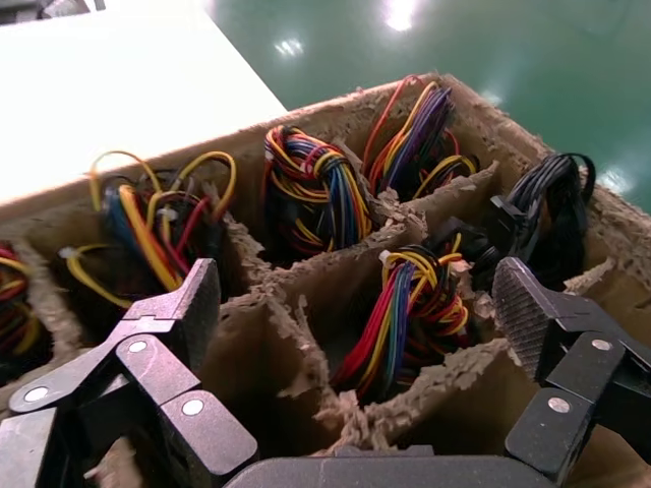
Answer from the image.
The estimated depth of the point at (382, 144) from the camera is 306 millimetres.
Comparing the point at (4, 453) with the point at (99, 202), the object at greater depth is the point at (99, 202).
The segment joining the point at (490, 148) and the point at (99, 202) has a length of 241 millimetres.
